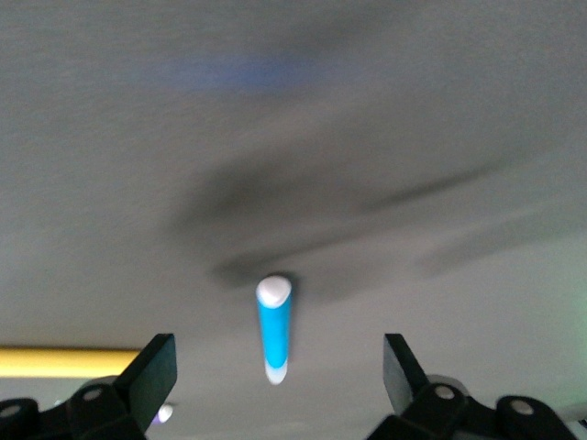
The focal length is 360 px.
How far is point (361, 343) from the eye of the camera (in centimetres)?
23.4

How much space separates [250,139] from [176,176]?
28 millimetres

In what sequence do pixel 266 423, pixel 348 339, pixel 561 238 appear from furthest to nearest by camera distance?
pixel 266 423 > pixel 348 339 > pixel 561 238

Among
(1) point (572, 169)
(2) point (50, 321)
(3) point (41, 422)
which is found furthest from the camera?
(2) point (50, 321)

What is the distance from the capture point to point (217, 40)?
8.1 centimetres

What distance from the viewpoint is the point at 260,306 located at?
0.547ft

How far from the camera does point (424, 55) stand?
8.6 centimetres

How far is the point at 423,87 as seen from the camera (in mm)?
93

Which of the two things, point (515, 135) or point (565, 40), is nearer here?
point (565, 40)

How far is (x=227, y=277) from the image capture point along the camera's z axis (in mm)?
160

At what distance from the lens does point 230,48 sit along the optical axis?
0.082 meters

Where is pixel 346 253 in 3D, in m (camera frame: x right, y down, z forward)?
(0.021, 0.014, 0.151)

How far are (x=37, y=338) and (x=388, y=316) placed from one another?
0.655 ft

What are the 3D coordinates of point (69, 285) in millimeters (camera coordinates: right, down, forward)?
(-101, 29, 157)

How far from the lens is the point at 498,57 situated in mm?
88

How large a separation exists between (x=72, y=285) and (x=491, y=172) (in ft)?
0.576

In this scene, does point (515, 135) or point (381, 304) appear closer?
point (515, 135)

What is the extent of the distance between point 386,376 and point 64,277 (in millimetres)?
142

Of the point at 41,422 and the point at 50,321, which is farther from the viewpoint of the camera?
the point at 50,321

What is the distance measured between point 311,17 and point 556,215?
12.5cm

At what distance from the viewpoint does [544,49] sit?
0.087 m

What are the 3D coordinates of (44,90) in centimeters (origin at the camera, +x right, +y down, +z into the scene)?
(-6.2, -3.2, 8.7)
